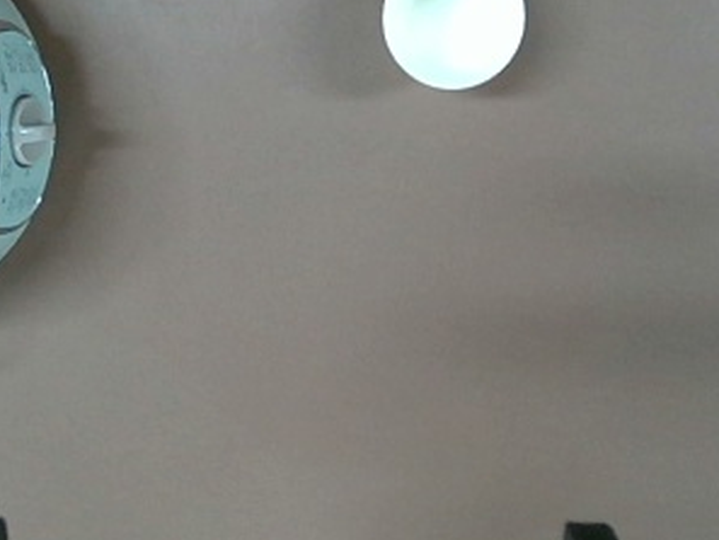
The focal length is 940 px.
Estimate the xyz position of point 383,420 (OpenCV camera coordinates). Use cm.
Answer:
(1.6, 10.1, 64.5)

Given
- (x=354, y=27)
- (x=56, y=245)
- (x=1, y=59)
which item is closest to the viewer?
(x=1, y=59)

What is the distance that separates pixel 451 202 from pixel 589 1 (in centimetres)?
15.3

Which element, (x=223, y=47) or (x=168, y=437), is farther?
(x=168, y=437)

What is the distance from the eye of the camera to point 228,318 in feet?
2.081

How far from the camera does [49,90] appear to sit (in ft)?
1.825

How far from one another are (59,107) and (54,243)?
0.091 m

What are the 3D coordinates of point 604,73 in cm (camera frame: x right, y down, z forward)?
(15.4, -12.4, 58.9)

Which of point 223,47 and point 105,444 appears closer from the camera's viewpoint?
point 223,47

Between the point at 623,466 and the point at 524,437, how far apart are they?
0.231 ft

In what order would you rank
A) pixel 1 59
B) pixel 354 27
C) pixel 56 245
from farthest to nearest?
pixel 56 245, pixel 354 27, pixel 1 59

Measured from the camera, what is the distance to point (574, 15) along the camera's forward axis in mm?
582

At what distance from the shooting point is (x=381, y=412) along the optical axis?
64.4 cm

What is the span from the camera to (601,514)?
0.653 metres

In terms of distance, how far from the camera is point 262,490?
2.165ft

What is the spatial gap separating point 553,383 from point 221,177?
0.852 ft

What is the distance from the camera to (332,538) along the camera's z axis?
2.184 feet

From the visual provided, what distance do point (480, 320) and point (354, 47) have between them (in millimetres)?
197

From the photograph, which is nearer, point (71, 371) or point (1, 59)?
point (1, 59)

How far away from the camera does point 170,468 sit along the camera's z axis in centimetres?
65.9

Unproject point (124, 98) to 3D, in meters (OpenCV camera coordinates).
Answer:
(-0.153, -0.112, 0.605)

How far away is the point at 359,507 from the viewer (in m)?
0.660

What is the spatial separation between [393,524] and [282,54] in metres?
0.329
